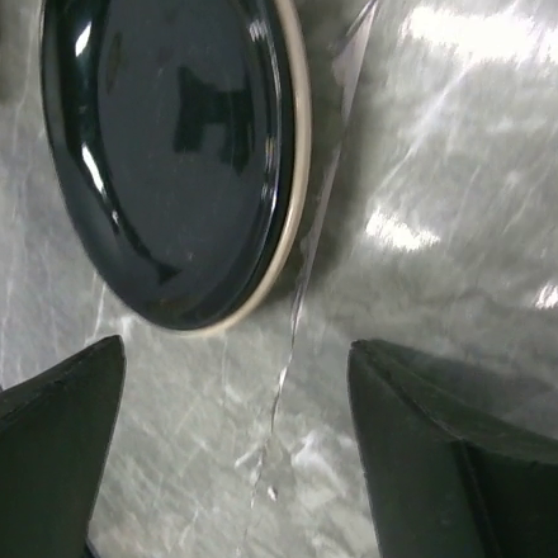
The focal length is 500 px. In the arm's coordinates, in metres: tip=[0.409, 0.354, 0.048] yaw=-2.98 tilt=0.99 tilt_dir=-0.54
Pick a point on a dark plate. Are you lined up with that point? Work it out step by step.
Dark plate: pixel (169, 99)
Where the gripper would land, going straight down: (302, 325)
Error right in the image ≈ -0.050 m
Error up in the image ≈ 0.073 m
Image right, in the arm's axes = (cos(yaw), sin(yaw)) = (cos(-2.98), sin(-2.98)) = (-0.987, -0.161)
Image up, in the arm's axes = (-sin(yaw), cos(yaw)) = (0.161, -0.987)
Move = error right × image right + error up × image up = -0.050 × (-0.987, -0.161) + 0.073 × (0.161, -0.987) = (0.061, -0.064) m
New position = tip + move = (0.409, 0.354) + (0.061, -0.064) = (0.470, 0.290) m
Length of the move = √(0.061² + (-0.064)²) = 0.088 m
Lined up (within 0.02 m)? 0.088 ≥ 0.02, so no
